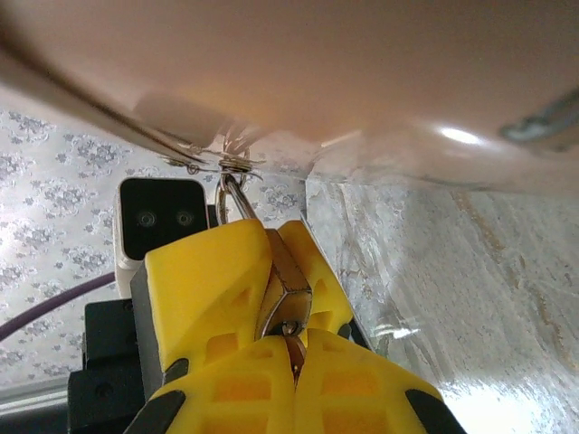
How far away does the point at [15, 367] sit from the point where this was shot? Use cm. Somewhere near 63.6 cm.
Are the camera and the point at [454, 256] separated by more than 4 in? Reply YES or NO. YES
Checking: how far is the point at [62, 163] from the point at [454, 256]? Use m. Straight line: 0.518 m.
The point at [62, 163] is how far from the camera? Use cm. About 49.2 cm from the camera.
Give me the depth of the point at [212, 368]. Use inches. 2.8 in or so.
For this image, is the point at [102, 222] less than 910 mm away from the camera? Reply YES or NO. YES
